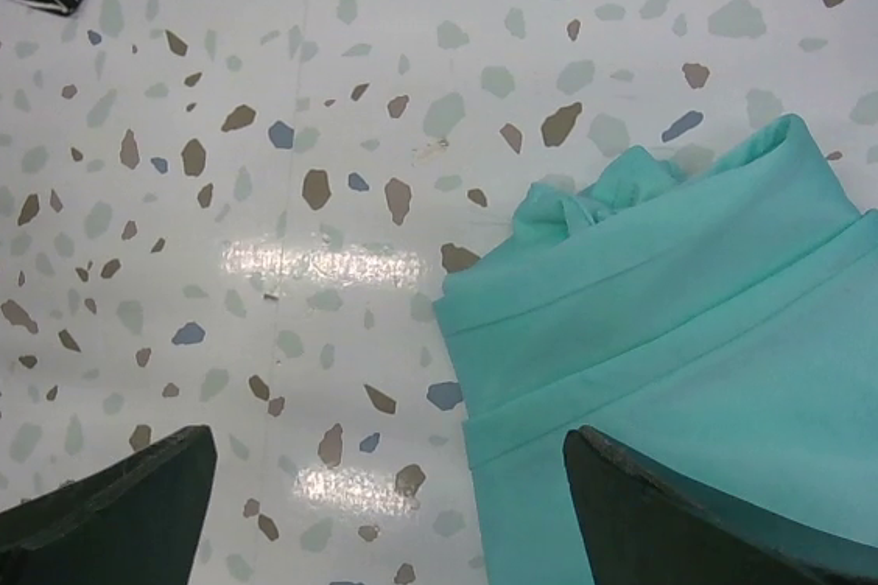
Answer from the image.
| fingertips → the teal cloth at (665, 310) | 12.1 cm |
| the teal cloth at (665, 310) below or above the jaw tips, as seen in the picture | above |
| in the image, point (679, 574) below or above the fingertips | below |
